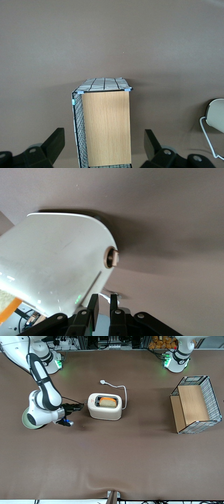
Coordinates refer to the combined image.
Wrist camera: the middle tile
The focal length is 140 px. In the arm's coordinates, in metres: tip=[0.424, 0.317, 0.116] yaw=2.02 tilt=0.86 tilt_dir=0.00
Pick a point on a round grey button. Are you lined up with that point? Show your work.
Round grey button: at (112, 258)
Going straight down, the gripper lands at: (139, 233)
Offset right in the picture ≈ -0.030 m
Offset up in the picture ≈ -0.033 m
Picture right, in the arm's axes = (cos(yaw), sin(yaw)) = (cos(2.02), sin(2.02)) = (-0.434, 0.901)
Picture up, in the arm's axes = (-sin(yaw), cos(yaw)) = (-0.901, -0.434)
Move = offset right × picture right + offset up × picture up = -0.030 × (-0.434, 0.901) + (-0.033) × (-0.901, -0.434) = (0.043, -0.013) m
New position = tip + move = (0.424, 0.317) + (0.043, -0.013) = (0.467, 0.304) m
Distance to move = √(0.043² + (-0.013)²) = 0.045 m
Lined up (within 0.02 m)? 0.045 ≥ 0.02, so no
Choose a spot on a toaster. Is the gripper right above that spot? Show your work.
Toaster: at (56, 262)
Going straight down, the gripper lands at: (139, 233)
Offset right in the picture ≈ -0.074 m
Offset up in the picture ≈ 0.015 m (measured parallel to the ground, though from here the point appears below the landing spot)
Picture right, in the arm's axes = (cos(yaw), sin(yaw)) = (cos(2.02), sin(2.02)) = (-0.434, 0.901)
Picture up, in the arm's axes = (-sin(yaw), cos(yaw)) = (-0.901, -0.434)
Move = offset right × picture right + offset up × picture up = -0.074 × (-0.434, 0.901) + 0.015 × (-0.901, -0.434) = (0.019, -0.073) m
New position = tip + move = (0.424, 0.317) + (0.019, -0.073) = (0.443, 0.244) m
Distance to move = √(0.019² + (-0.073)²) = 0.075 m
Lined up (within 0.02 m)? 0.075 ≥ 0.02, so no
